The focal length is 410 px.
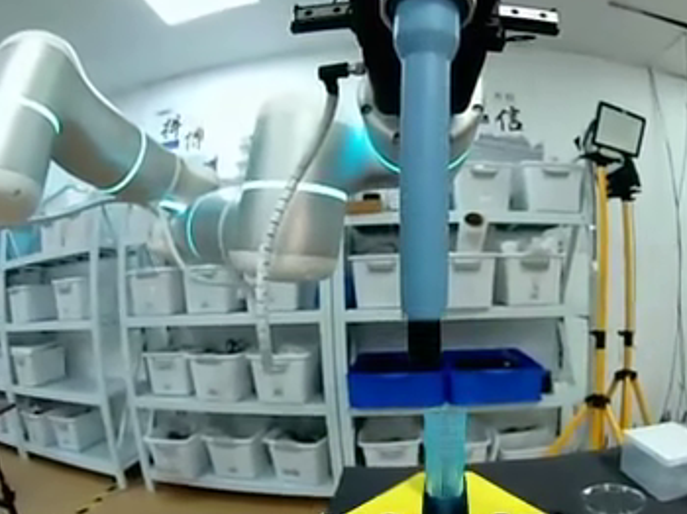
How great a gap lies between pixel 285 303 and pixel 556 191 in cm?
132.6

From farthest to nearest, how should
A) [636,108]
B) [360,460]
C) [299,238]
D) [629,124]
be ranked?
[636,108] → [360,460] → [629,124] → [299,238]

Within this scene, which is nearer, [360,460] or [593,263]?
[593,263]

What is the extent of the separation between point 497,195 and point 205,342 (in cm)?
183.0

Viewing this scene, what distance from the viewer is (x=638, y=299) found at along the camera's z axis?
1.985m

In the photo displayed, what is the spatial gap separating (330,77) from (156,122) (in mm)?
2938

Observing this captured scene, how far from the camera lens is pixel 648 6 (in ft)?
5.041

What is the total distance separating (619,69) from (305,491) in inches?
125.19

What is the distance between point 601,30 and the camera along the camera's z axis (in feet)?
6.256

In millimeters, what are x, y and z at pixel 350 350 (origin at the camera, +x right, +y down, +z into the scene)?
(29, 462, 2046)

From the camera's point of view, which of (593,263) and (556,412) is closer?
(593,263)

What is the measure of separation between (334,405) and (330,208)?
5.082 ft

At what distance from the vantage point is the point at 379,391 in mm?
1707

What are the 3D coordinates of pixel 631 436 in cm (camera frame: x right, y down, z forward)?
(39.8, 24.8, 43.9)

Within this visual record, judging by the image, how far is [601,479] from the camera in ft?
1.449

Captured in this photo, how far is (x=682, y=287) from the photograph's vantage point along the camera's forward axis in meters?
1.938

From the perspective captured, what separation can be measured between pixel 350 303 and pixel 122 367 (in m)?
1.779

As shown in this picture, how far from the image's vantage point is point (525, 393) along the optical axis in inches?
61.99

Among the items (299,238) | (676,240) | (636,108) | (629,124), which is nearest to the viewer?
(299,238)

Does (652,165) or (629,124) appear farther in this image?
(652,165)

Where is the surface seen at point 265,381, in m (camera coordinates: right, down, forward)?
(-0.373, 0.552, 1.832)

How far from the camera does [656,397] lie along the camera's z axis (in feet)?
6.225

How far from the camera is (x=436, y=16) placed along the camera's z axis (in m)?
0.087
